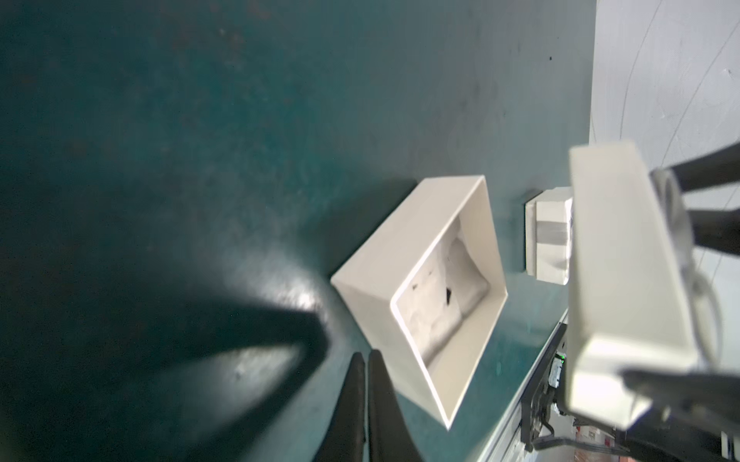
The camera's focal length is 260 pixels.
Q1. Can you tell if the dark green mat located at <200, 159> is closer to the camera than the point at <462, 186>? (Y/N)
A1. Y

